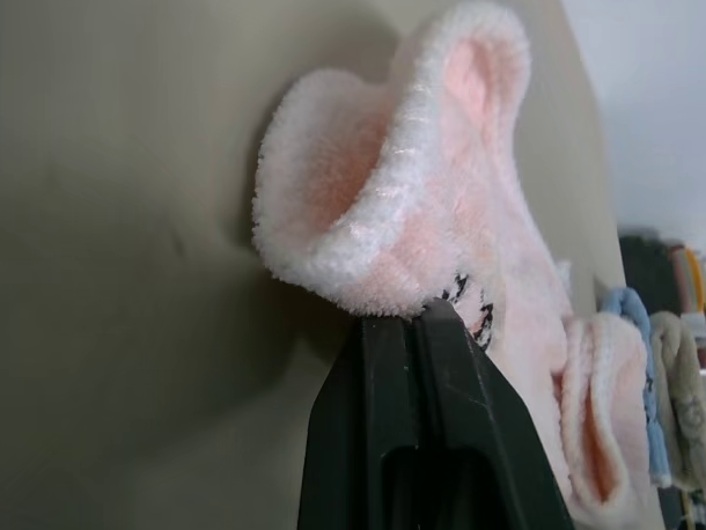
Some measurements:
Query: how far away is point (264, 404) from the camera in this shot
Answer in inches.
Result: 3.1in
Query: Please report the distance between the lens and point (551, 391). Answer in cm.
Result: 17.5cm
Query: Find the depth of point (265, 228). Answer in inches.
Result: 2.9in
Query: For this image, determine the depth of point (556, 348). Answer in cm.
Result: 18.0cm
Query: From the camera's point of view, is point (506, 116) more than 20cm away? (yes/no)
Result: no
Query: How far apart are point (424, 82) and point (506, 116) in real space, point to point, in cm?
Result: 6.3cm
